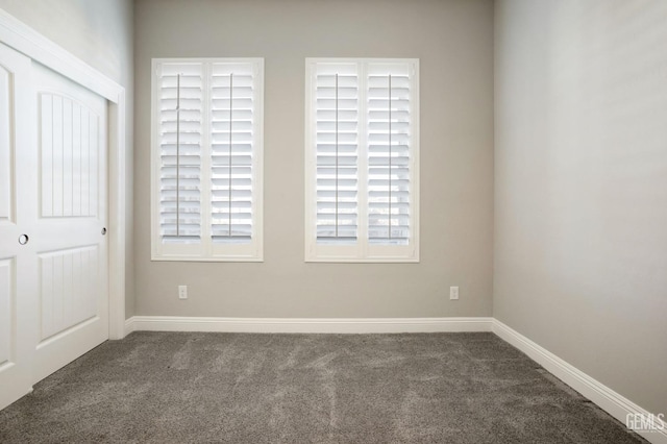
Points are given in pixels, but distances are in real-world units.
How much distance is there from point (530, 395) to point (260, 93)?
321cm

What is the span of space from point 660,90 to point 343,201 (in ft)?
7.44

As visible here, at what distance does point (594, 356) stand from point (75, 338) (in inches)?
143

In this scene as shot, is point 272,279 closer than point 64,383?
No

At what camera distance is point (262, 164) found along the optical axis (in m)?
3.42

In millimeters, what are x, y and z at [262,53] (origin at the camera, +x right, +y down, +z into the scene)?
(-673, -1587, 3422)

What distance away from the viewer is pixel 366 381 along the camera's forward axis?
96.4 inches

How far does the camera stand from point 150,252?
11.3 ft

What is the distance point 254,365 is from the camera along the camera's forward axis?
2.71 metres

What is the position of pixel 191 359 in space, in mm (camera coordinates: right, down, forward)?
(-1103, 1062, 2812)

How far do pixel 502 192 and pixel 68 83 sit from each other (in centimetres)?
365

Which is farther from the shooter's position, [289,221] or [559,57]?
[289,221]

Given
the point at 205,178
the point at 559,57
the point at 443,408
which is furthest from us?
the point at 205,178

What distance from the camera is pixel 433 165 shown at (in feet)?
11.3

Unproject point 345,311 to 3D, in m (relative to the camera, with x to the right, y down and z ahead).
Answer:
(0.11, 0.85, 3.47)

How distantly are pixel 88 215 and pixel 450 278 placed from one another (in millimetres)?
3206

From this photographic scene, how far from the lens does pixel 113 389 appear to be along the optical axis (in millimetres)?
2330

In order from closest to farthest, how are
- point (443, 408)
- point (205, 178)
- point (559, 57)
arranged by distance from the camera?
1. point (443, 408)
2. point (559, 57)
3. point (205, 178)

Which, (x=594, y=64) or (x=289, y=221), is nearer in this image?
(x=594, y=64)

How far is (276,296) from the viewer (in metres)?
3.47

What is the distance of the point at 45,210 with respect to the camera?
2.47 m

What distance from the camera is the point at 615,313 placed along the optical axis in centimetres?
206

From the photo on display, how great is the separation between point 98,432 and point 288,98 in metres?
2.85
